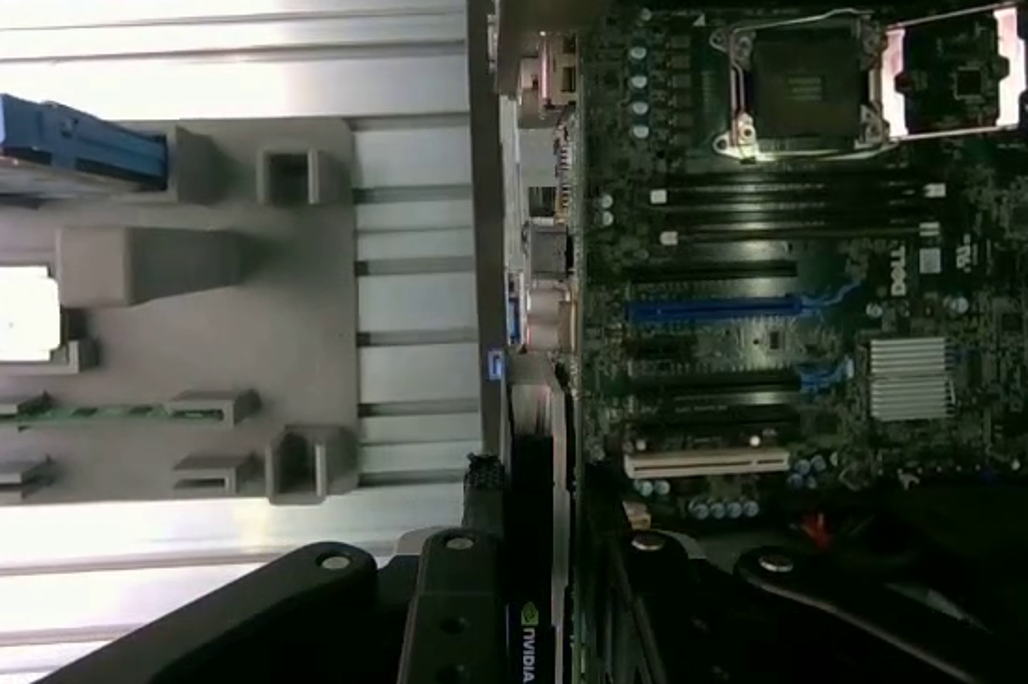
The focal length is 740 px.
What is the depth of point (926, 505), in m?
0.356
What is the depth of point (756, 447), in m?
0.396
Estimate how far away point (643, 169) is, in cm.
39.4
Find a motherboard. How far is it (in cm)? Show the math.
Position in the image: (813, 221)
Endpoints: (806, 2), (821, 497)
Apparent span = √((821 - 806)² + (497 - 2)²) = 495 px
True span ≈ 26.6 cm
Distance from the camera = focal length × true span / apparent span = 740 × 26.6 / 495 = 39.8 cm
